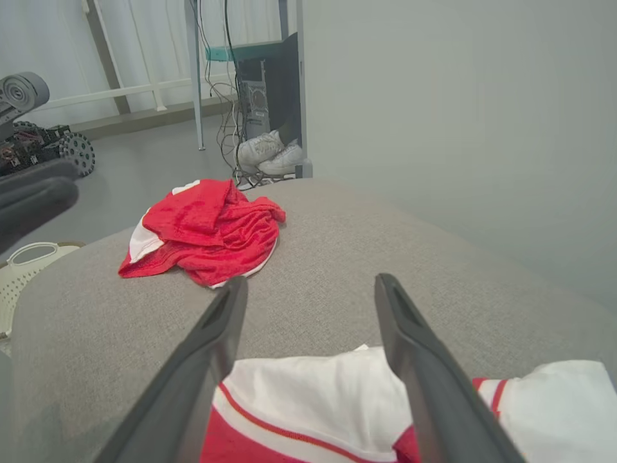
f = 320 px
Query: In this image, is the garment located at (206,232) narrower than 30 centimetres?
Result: yes
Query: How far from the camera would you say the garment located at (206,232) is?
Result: Somewhere near 13.9 inches.
